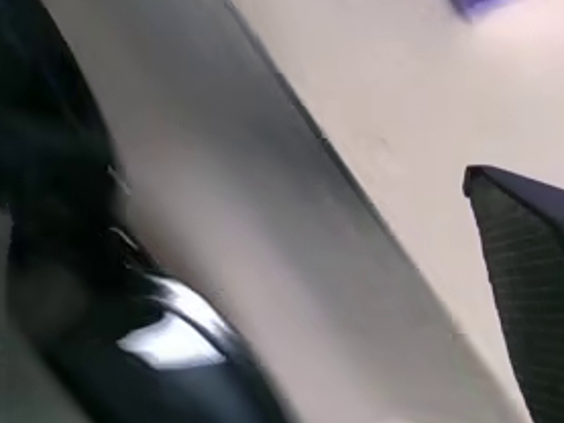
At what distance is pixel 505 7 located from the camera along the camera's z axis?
10.51 inches

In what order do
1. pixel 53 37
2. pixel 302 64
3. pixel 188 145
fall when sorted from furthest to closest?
pixel 302 64
pixel 188 145
pixel 53 37

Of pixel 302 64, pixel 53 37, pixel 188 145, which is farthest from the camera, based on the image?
pixel 302 64

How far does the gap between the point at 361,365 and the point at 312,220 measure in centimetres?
4.5

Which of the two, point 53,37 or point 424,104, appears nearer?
point 53,37

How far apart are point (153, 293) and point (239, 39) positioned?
50 millimetres

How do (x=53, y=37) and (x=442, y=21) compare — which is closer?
(x=53, y=37)

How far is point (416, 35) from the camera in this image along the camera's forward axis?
0.243m

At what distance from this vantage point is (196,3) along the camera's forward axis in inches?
5.79

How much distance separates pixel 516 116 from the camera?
260 millimetres

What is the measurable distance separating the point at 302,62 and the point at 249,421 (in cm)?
10.2

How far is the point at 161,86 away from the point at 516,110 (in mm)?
130

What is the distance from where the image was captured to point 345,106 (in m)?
0.224

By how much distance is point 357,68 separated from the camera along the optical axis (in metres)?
0.229

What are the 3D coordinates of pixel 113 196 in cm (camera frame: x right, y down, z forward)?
(-3.3, -0.3, 15.1)

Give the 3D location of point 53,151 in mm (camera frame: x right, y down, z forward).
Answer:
(-42, -11, 143)

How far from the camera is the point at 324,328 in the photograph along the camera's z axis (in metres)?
0.194

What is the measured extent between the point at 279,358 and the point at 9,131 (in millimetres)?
90

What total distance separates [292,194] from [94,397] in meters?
0.056

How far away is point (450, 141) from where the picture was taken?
243 millimetres

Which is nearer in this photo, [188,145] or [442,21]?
[188,145]

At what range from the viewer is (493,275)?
12.6cm

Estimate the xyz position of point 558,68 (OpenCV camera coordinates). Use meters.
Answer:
(0.091, -0.048, 0.276)
